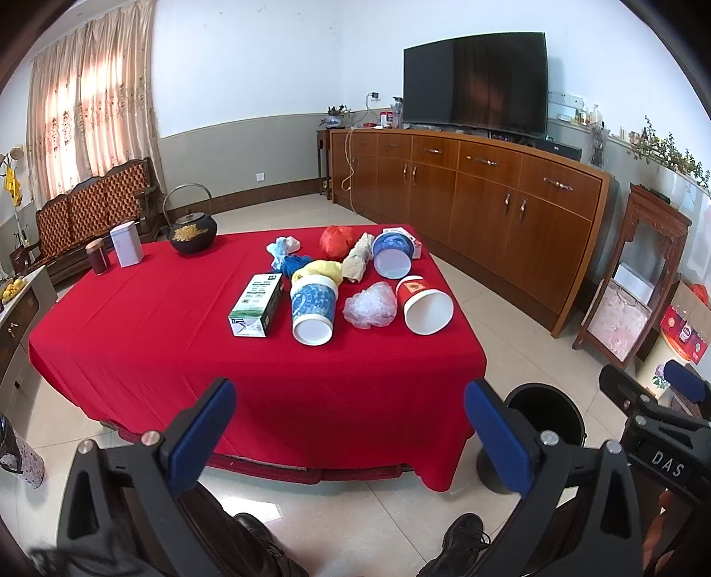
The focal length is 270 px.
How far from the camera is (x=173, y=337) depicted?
0.386 metres

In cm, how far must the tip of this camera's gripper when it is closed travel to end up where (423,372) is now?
24.5

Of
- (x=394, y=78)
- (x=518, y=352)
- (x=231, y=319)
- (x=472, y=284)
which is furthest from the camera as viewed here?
(x=394, y=78)

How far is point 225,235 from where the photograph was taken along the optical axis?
2.489 ft

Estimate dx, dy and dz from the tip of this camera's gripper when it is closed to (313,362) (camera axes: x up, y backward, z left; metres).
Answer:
(-0.045, -0.219, 0.043)

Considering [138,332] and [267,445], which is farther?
[267,445]

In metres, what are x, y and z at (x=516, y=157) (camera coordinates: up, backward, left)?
(0.635, -0.891, -0.747)

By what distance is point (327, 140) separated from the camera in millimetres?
2392

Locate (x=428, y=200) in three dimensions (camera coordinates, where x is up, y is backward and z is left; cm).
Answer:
(60.7, -149.5, -49.1)

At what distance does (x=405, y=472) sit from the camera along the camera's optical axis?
57.8 cm

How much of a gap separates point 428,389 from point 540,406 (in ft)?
1.460

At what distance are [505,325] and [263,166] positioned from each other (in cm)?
273.8

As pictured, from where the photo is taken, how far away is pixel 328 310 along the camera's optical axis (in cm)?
36.4

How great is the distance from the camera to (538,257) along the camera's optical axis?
3.195 feet

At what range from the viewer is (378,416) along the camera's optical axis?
0.395m

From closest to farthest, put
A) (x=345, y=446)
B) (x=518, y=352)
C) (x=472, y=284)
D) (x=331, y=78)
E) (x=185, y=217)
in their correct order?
(x=345, y=446), (x=185, y=217), (x=518, y=352), (x=472, y=284), (x=331, y=78)

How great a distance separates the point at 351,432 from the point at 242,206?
2.894 metres

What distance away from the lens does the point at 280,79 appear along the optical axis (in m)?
2.099

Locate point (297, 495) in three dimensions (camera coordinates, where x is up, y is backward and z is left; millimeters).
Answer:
(-493, -555, 123)

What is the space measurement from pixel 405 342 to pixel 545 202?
1.013 metres

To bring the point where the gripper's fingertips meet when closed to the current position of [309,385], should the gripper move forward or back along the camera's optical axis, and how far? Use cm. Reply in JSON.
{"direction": "forward", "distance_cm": 22.2}

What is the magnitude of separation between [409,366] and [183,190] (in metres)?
2.960

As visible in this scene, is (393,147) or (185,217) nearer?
(185,217)

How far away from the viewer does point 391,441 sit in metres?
0.448

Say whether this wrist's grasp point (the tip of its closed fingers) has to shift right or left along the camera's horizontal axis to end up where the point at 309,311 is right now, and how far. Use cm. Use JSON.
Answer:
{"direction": "left", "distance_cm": 4.8}

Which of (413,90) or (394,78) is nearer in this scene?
(413,90)

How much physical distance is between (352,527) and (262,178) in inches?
120.26
